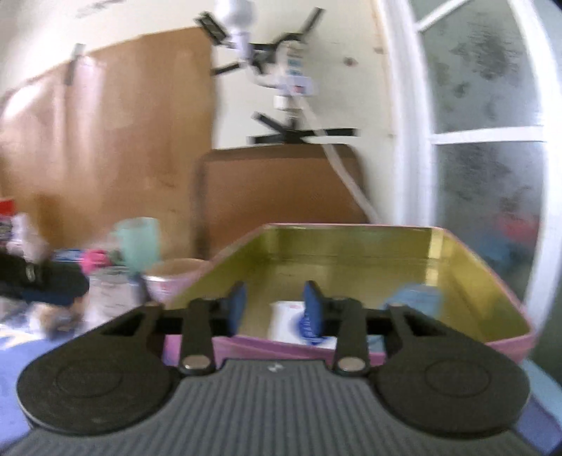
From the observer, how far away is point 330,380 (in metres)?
0.050

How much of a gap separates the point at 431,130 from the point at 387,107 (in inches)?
4.90

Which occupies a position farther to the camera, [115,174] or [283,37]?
[115,174]

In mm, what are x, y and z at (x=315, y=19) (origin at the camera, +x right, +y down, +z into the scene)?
(104, -492, 478)

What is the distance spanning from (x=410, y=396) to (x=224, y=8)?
22.35 inches

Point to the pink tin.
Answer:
(509, 342)

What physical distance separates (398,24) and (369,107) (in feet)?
0.822

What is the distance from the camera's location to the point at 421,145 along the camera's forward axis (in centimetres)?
50.0

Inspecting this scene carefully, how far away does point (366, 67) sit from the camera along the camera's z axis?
51.3 centimetres

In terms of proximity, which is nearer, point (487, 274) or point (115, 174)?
point (487, 274)

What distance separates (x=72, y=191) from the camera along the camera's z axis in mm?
516

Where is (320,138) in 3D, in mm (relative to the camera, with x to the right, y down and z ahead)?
(104, -185, 536)

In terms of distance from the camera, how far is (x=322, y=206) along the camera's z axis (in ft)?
1.737

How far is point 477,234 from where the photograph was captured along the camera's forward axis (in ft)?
1.199

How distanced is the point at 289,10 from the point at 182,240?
60.5cm

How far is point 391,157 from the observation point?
0.557 m

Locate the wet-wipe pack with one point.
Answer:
[291, 324]

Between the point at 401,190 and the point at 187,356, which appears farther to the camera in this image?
the point at 401,190

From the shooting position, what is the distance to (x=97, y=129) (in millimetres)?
490
